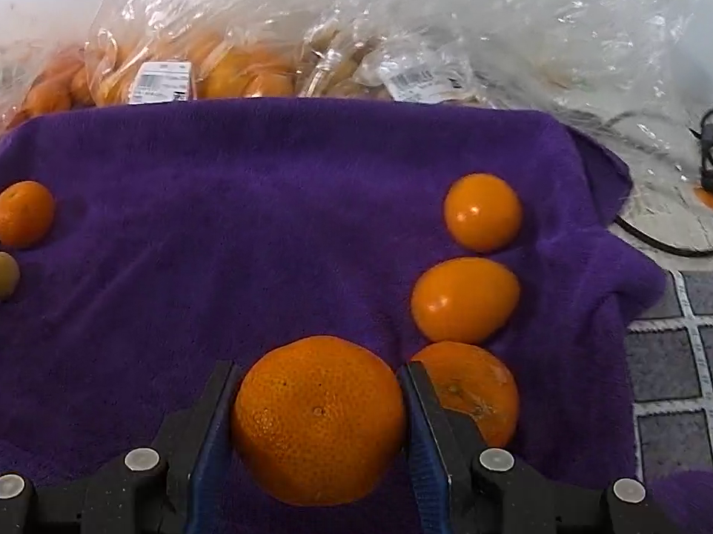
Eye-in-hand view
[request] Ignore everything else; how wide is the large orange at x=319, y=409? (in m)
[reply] Around 0.038 m
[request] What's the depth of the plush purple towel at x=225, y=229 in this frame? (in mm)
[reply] Around 215 mm
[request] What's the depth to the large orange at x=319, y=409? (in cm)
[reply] Around 9.1 cm
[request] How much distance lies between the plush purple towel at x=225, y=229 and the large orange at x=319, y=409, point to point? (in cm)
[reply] Around 13.9 cm
